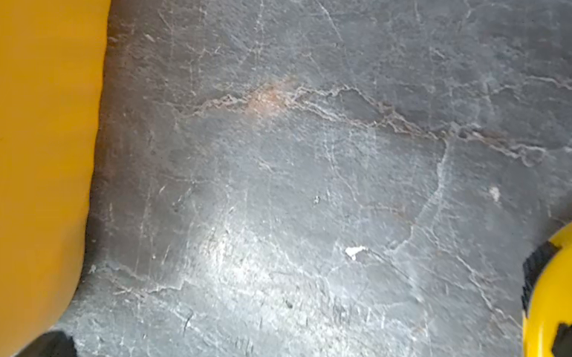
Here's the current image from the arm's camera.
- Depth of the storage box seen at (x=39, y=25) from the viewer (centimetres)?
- 16.1 centimetres
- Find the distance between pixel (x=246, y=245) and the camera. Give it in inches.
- 7.4 inches
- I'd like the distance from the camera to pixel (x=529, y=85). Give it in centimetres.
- 13.9 centimetres
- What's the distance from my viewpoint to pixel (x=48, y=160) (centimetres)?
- 17.9 centimetres
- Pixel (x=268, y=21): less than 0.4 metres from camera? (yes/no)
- Yes
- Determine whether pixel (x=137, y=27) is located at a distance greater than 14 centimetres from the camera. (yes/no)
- Yes
